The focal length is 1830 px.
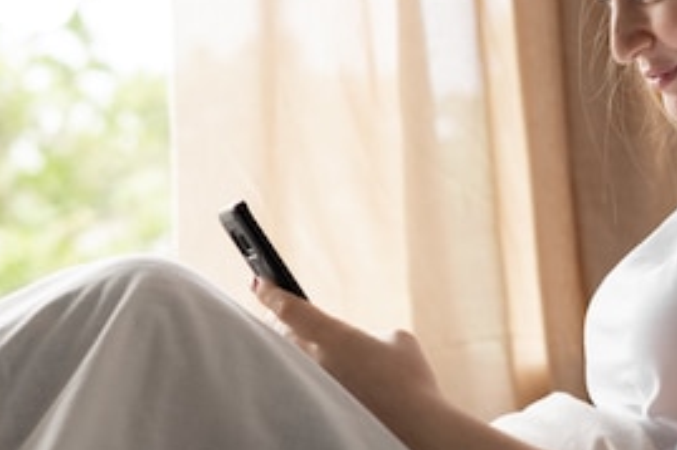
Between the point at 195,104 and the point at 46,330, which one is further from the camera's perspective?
the point at 195,104

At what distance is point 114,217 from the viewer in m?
3.67

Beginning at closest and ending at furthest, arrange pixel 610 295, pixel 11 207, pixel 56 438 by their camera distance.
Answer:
pixel 56 438
pixel 610 295
pixel 11 207

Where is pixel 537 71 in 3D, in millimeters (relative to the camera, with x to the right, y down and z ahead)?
(234, -181, 2167)

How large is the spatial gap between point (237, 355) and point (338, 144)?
89 cm

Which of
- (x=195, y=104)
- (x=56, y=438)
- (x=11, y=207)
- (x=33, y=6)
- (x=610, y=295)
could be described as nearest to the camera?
(x=56, y=438)

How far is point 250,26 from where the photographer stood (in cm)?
216

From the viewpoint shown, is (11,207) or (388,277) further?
(11,207)

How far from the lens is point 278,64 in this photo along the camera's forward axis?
217 cm

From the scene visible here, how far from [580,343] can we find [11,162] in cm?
174

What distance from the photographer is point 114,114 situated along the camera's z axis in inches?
140

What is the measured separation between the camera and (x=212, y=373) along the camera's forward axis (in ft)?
4.28

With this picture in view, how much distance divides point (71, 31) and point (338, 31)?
123 cm

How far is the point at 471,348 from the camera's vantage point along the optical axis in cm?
217

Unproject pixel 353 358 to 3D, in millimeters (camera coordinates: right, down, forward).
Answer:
(12, 107, 1472)

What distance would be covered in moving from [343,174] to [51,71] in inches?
56.5

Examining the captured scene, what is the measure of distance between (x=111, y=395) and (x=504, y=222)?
3.29 feet

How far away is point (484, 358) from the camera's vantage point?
7.13ft

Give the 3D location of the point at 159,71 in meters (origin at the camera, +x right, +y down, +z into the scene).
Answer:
(-0.35, -0.30, 3.58)

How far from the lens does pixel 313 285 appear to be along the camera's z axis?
217 centimetres

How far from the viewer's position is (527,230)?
2210mm

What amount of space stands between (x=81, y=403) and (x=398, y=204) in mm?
965

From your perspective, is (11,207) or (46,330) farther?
(11,207)
